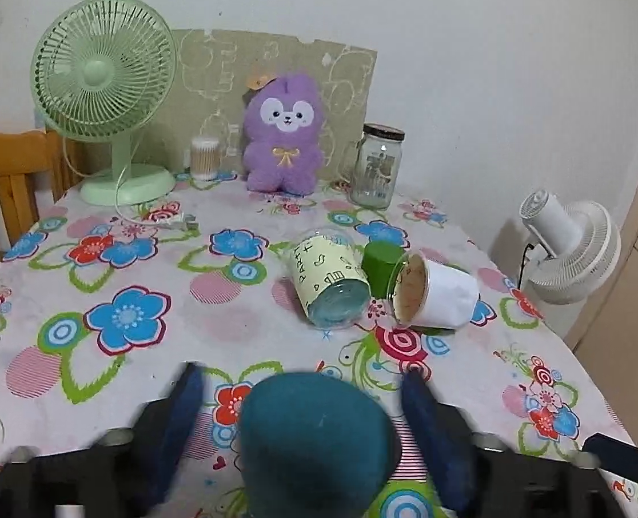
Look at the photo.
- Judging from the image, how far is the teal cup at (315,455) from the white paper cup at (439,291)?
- Approx. 22.9 centimeters
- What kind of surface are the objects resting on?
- They rest on a table covered with a colorful flower-patterned cloth.
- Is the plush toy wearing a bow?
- Yes, a yellowish one.
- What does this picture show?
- A gripper reaches over a table with a purple plush toy, a green fan, a glass mug with a lid and a few cups and containers on it.
